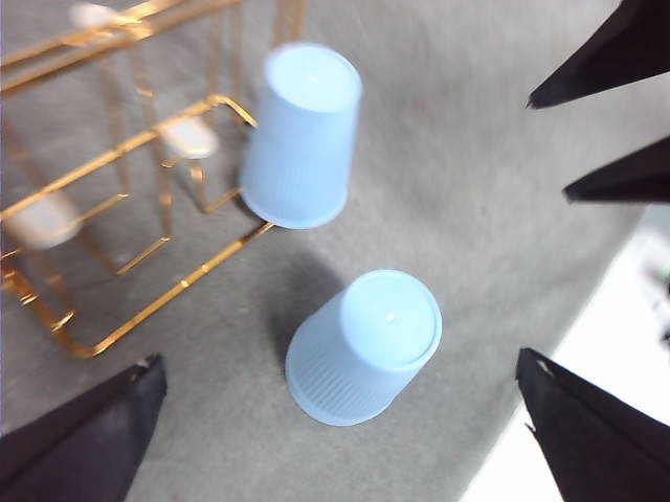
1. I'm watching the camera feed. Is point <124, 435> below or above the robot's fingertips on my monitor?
below
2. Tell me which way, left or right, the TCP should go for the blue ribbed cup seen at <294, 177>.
left
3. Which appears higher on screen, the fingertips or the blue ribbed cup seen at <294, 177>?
the blue ribbed cup seen at <294, 177>
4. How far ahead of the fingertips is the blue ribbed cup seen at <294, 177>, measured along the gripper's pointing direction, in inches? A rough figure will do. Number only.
8
